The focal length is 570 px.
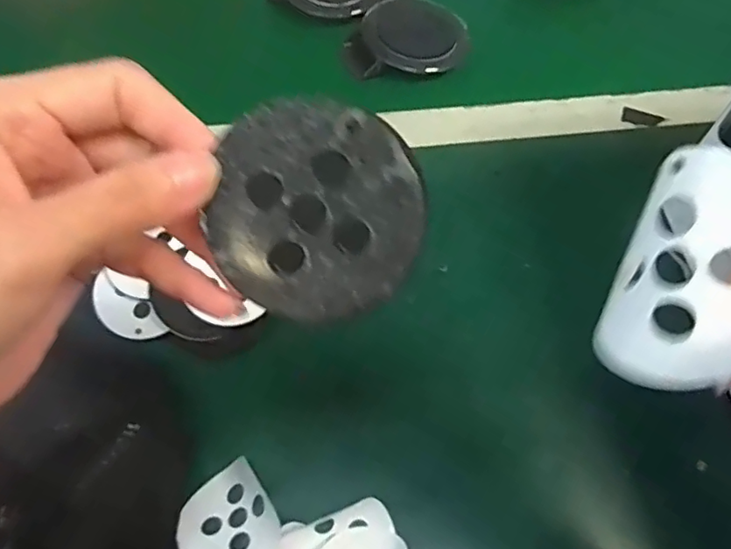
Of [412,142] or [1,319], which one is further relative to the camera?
[412,142]

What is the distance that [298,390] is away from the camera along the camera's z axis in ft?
1.130

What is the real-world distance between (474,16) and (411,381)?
65.7 centimetres

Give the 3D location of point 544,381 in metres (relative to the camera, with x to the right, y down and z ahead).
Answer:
(0.101, 0.060, 0.324)

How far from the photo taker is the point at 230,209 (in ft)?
0.524

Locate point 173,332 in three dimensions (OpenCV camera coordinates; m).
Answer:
(-0.114, 0.035, 0.338)

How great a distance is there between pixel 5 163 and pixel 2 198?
0.47 inches

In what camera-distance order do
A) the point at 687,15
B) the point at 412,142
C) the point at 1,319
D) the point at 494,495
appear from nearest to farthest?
the point at 1,319
the point at 494,495
the point at 412,142
the point at 687,15

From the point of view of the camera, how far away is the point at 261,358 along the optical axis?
13.47 inches

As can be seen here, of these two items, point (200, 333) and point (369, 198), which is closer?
point (369, 198)

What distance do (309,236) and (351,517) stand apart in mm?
198

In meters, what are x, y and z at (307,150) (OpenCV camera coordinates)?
(-0.016, -0.033, 0.154)

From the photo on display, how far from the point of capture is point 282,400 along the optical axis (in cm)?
34.2

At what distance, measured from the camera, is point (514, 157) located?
0.424m

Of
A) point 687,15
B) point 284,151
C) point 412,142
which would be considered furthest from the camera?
point 687,15

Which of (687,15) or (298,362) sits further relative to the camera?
(687,15)

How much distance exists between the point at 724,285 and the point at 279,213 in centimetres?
11.8

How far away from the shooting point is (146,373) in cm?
30.5

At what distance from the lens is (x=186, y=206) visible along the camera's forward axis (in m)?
0.153

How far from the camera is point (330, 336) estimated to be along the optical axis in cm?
35.0

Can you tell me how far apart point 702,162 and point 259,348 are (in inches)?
10.04

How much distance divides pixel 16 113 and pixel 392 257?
10.4 cm

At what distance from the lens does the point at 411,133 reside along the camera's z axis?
0.427 metres
